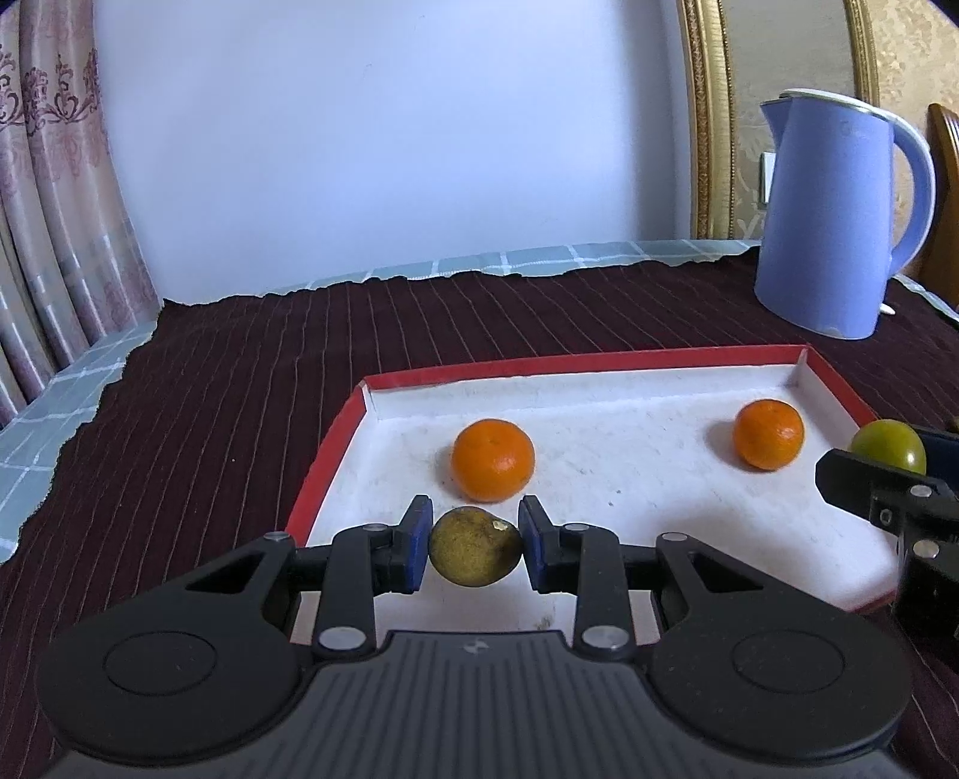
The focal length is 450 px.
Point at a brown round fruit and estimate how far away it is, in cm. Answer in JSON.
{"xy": [474, 547], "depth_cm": 12.3}
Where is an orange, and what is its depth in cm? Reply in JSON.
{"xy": [491, 464], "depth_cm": 21.8}
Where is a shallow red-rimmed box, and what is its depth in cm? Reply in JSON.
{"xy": [627, 431], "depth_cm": 26.2}
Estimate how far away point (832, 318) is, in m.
0.32
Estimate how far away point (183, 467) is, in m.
0.28
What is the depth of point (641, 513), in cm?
21.3
